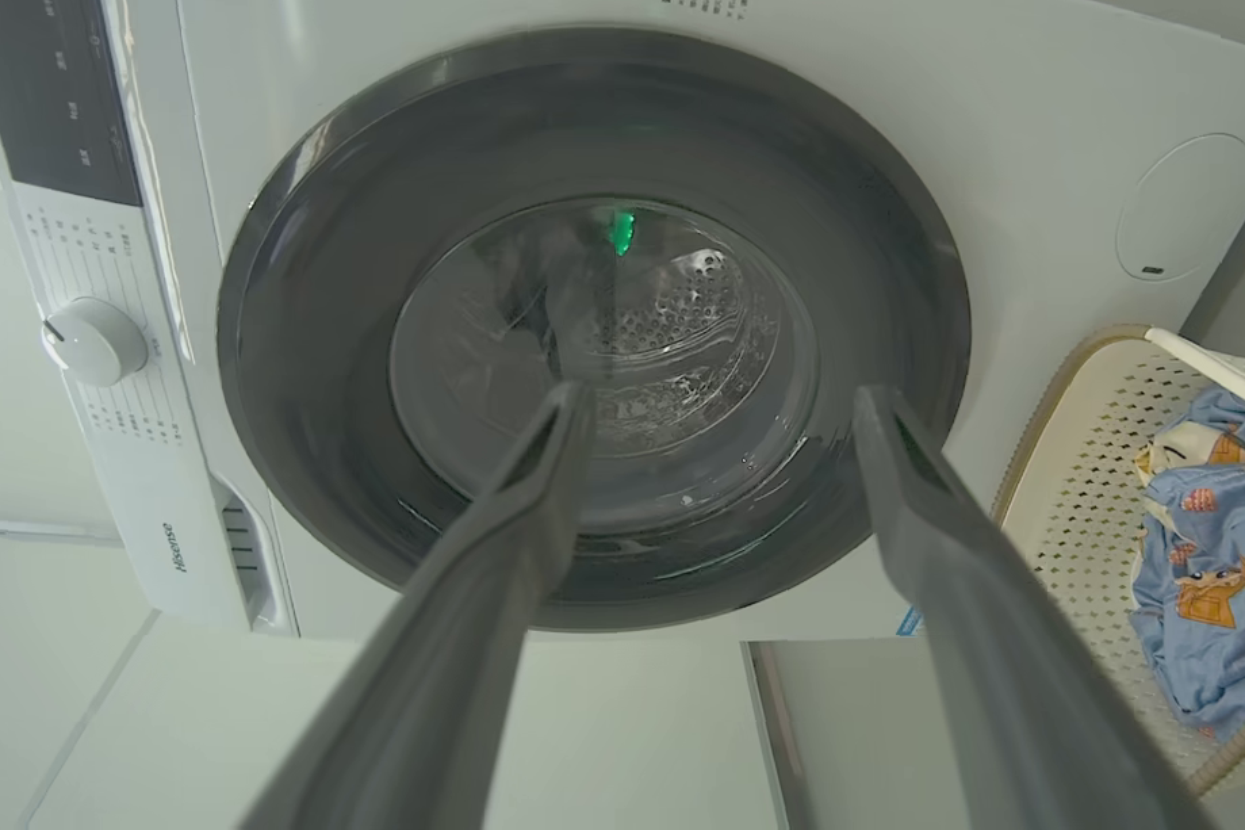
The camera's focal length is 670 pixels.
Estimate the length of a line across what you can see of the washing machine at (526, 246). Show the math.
Physical span ≈ 76.4 cm
Edge pixels: (22, 245), (1224, 249)
Span in pixels = √((1224 - 22)² + (249 - 245)²) = 1202 px
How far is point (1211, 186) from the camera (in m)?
0.44
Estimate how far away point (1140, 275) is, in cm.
46.7
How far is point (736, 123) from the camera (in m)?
0.34
